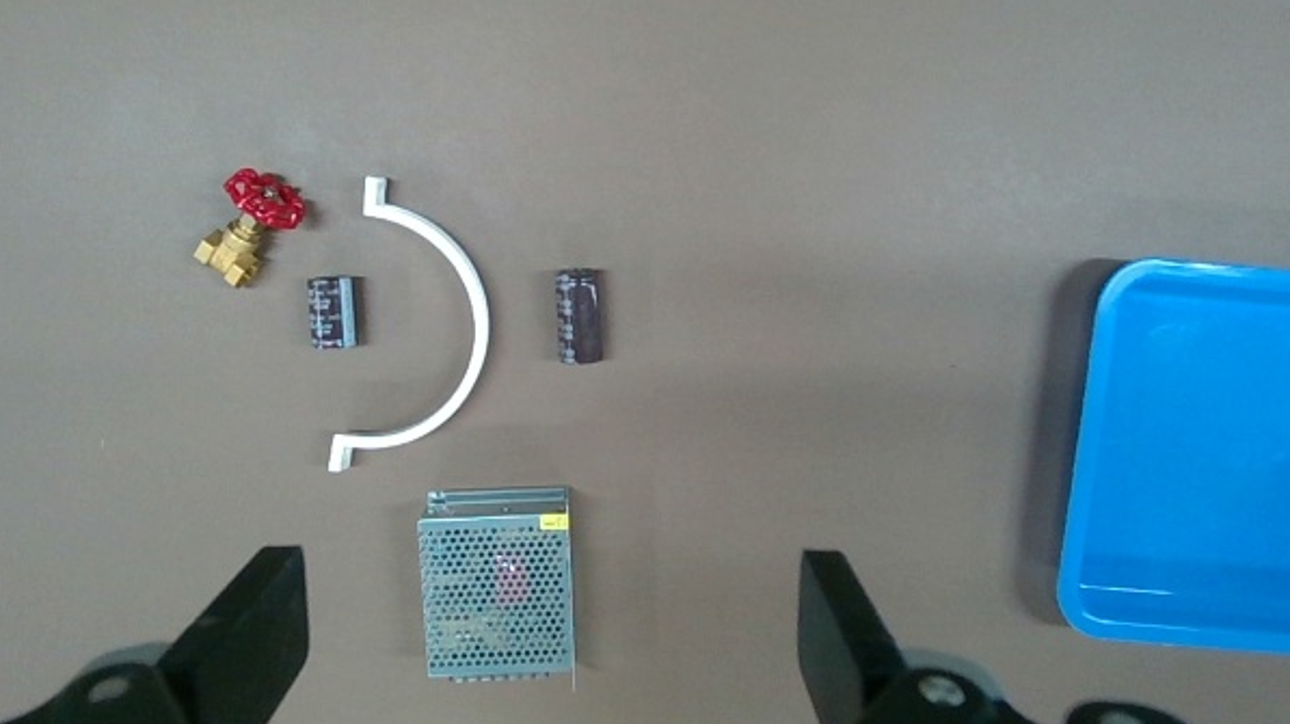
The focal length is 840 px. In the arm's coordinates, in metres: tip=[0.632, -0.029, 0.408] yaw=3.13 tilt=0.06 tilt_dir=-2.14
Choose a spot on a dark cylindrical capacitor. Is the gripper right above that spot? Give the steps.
Dark cylindrical capacitor: at (584, 312)
Going straight down, the gripper lands at: (572, 353)
Error right in the picture ≈ 0.009 m
Error up in the picture ≈ 0.027 m
Picture right, in the arm's axes = (cos(yaw), sin(yaw)) = (cos(3.13), sin(3.13)) = (-1.000, 0.012)
Picture up, in the arm's axes = (-sin(yaw), cos(yaw)) = (-0.012, -1.000)
Move = error right * picture right + error up * picture up = 0.009 * (-1.000, 0.012) + 0.027 * (-0.012, -1.000) = (-0.009, -0.027) m
Goal = tip + move = (0.632, -0.029) + (-0.009, -0.027) = (0.623, -0.056) m
Distance to move = sqrt((-0.009)^2 + (-0.027)^2) = 0.028 m
Lined up (within 0.02 m)? 0.028 >= 0.02, so no
